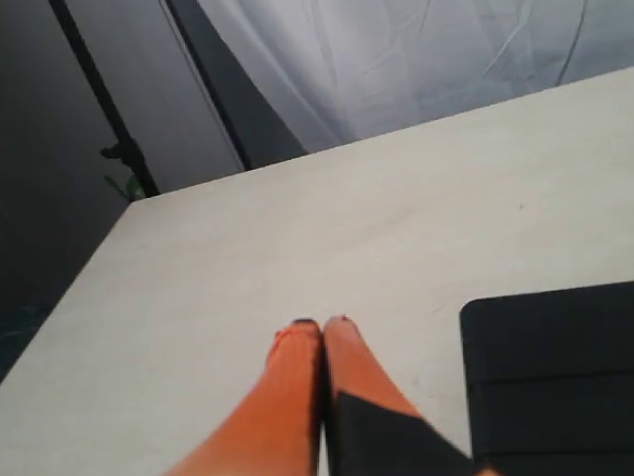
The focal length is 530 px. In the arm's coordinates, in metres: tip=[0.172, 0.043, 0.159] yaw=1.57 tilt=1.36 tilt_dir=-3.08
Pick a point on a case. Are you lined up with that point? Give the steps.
Case: at (566, 361)
Spot straight below the gripper: below the image
Gap right in the image ~ 0.091 m
Gap up in the image ~ 0.120 m
Image right, in the arm's axes = (cos(yaw), sin(yaw)) = (cos(1.57), sin(1.57)) = (0.001, 1.000)
Image up, in the arm's axes = (-sin(yaw), cos(yaw)) = (-1.000, 0.001)
Move = gap right * image right + gap up * image up = 0.091 * (0.001, 1.000) + 0.120 * (-1.000, 0.001) = (-0.120, 0.091) m
New position = tip + move = (0.172, 0.043) + (-0.120, 0.091) = (0.052, 0.134) m
Length of the move = sqrt((-0.120)**2 + 0.091**2) = 0.151 m
Lined up (within 0.02 m)? 0.151 >= 0.02, so no
